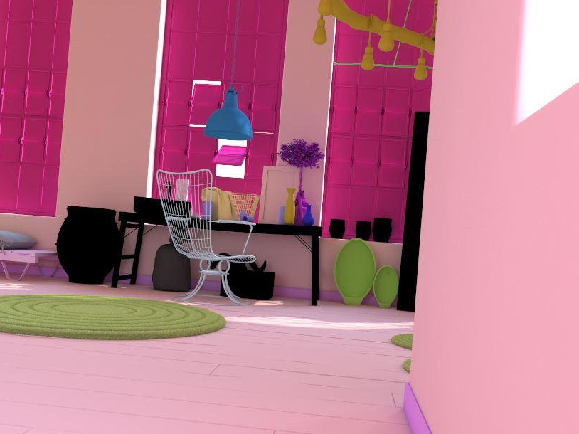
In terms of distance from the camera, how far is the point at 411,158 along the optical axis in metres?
7.00

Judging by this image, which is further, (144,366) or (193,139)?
(193,139)

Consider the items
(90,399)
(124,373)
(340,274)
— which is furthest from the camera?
(340,274)

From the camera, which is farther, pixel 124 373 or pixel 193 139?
pixel 193 139

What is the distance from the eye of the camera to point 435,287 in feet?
6.83

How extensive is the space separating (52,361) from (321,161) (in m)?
4.68

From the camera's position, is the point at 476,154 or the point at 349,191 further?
the point at 349,191

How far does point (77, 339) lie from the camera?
3555 mm

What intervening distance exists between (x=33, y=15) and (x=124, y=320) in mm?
5305

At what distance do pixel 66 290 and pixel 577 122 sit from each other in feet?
19.1

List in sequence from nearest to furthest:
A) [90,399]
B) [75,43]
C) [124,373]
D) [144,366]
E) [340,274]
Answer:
[90,399] → [124,373] → [144,366] → [340,274] → [75,43]

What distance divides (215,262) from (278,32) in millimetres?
2835

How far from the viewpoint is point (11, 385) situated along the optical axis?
2484mm

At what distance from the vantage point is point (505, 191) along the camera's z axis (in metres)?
1.25

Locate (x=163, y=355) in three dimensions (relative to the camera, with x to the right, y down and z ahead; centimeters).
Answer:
(-67, 73, 332)

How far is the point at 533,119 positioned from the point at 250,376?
218 centimetres

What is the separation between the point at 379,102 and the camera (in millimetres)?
7384

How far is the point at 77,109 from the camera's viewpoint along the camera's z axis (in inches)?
295

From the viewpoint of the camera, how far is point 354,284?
7.05 m

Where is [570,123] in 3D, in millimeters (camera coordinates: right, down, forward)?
(400, -133, 909)

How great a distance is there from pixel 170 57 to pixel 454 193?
6367 millimetres

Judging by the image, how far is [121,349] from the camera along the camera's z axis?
3.38 m

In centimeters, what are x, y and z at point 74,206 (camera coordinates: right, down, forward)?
(-234, -11, 682)
